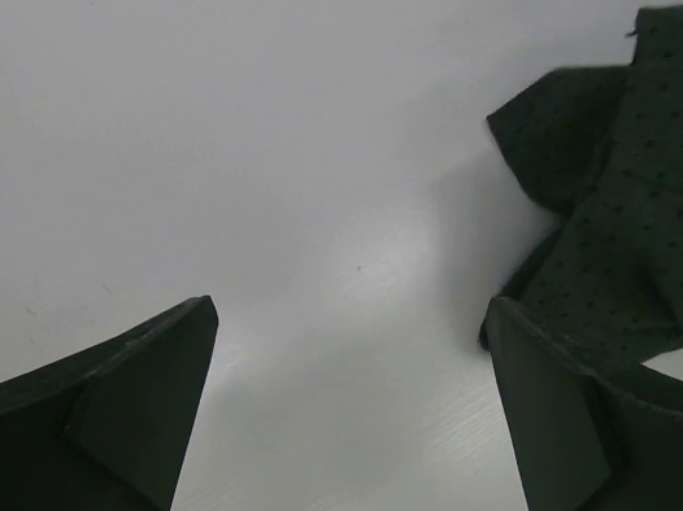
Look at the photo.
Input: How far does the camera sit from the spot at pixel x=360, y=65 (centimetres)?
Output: 49.7
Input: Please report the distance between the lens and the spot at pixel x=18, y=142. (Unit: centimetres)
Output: 42.3
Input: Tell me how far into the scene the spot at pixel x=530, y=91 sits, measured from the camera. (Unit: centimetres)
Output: 51.3
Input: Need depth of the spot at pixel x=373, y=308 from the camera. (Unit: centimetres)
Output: 44.3
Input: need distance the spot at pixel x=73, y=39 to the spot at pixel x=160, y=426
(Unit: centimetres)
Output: 44.9
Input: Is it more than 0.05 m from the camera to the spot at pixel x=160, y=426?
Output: yes
